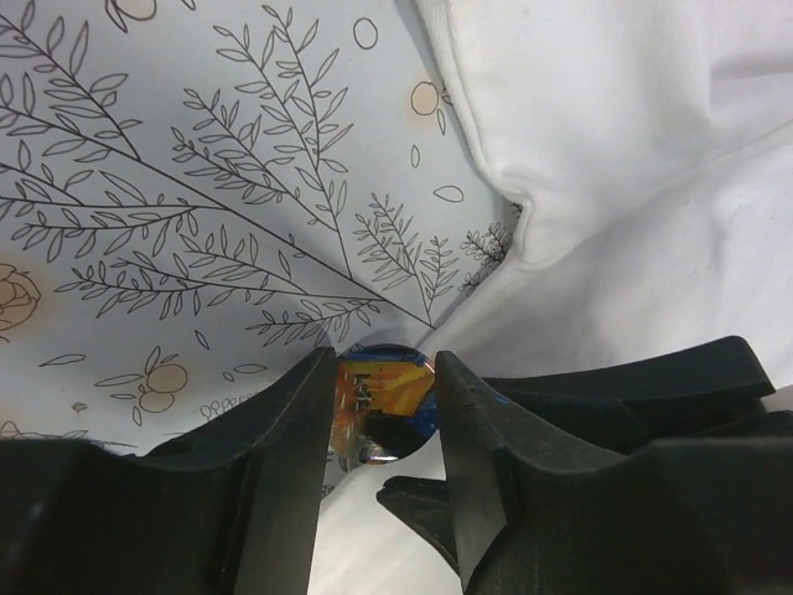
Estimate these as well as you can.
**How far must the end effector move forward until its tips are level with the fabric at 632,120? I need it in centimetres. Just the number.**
6.7

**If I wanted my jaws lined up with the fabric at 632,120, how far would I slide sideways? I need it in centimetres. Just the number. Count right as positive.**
8.3

